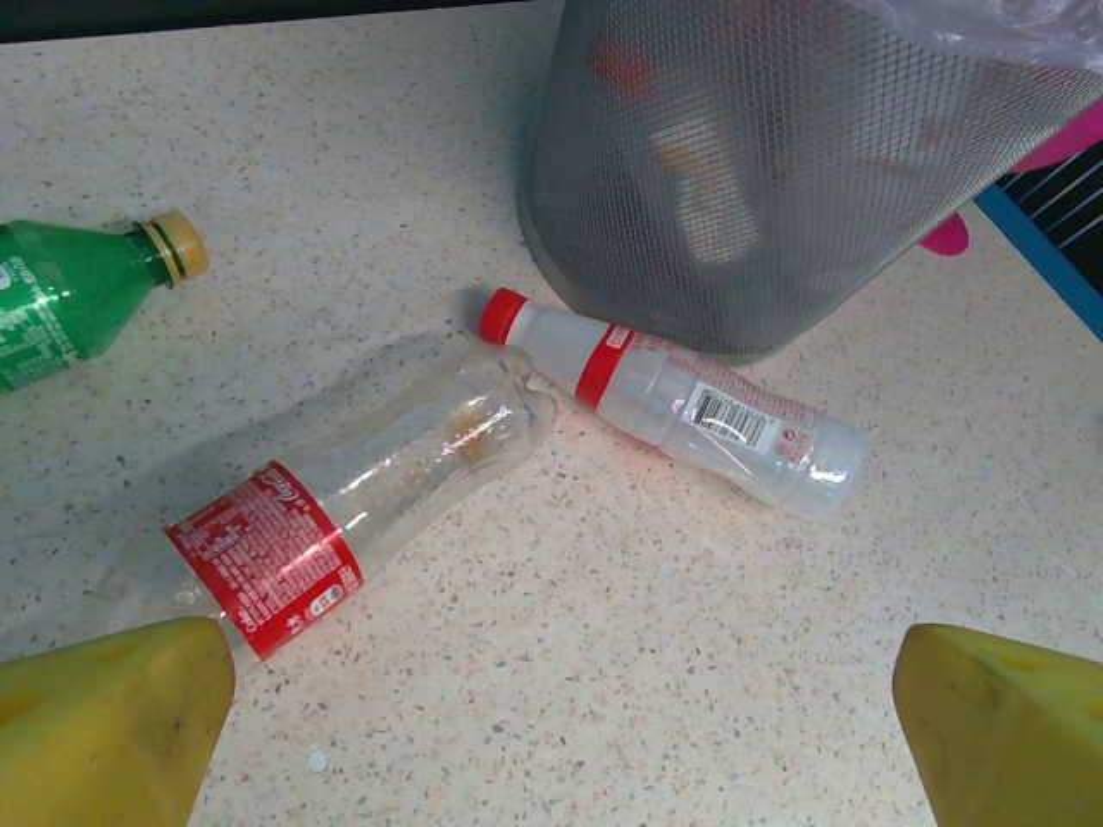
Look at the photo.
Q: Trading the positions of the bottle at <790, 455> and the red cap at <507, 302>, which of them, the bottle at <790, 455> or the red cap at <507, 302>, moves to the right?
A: the red cap
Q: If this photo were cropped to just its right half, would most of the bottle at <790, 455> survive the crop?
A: yes
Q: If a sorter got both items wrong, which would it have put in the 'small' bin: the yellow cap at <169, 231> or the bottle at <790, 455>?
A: the bottle
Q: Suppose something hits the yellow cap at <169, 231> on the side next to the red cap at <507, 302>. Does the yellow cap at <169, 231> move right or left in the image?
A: left
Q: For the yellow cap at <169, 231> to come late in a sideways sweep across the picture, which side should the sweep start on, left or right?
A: right
